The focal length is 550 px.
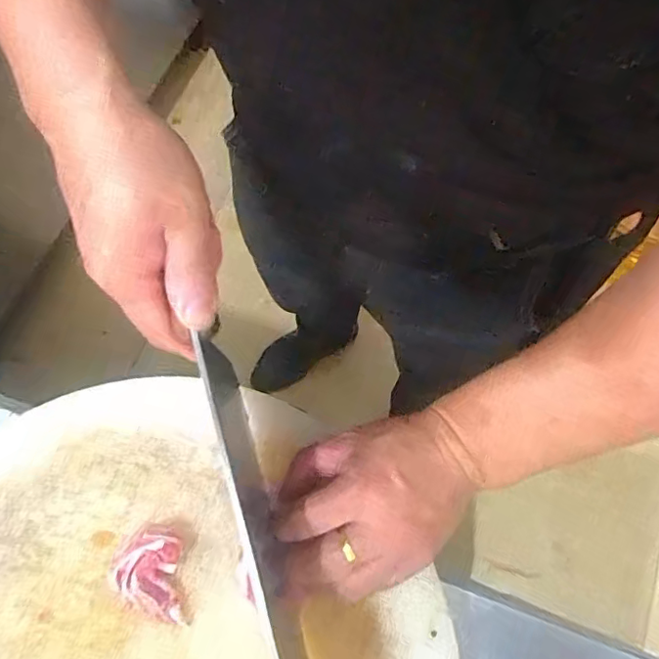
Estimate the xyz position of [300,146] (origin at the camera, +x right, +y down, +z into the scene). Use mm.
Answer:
(-26, -164, 490)

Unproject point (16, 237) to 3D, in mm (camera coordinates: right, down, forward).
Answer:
(-694, -205, 1217)

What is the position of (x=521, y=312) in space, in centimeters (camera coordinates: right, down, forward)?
(17.1, -1.5, 49.0)

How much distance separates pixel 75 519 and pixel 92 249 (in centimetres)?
19.1

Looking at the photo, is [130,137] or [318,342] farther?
[318,342]

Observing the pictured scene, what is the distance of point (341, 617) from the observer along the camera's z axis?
1.099 feet

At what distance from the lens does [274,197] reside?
511mm

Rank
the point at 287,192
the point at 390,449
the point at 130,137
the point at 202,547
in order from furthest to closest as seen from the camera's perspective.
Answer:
the point at 287,192 > the point at 202,547 > the point at 390,449 > the point at 130,137

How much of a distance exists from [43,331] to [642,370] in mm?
1263

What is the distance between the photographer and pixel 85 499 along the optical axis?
35.4 cm

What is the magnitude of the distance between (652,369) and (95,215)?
27.4cm

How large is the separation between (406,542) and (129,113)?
26.3 cm

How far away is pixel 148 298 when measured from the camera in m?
0.269

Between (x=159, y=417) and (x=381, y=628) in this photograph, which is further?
(x=159, y=417)

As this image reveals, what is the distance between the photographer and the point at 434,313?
52.9 cm

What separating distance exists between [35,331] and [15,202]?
11.34 inches

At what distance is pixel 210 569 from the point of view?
0.341 m

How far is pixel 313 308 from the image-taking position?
0.554 meters

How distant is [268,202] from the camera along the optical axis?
1.683 ft

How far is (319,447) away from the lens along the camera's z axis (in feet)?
1.117

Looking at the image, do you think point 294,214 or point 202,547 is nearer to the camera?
point 202,547

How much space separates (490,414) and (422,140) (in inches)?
10.04

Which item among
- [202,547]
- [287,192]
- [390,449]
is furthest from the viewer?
[287,192]
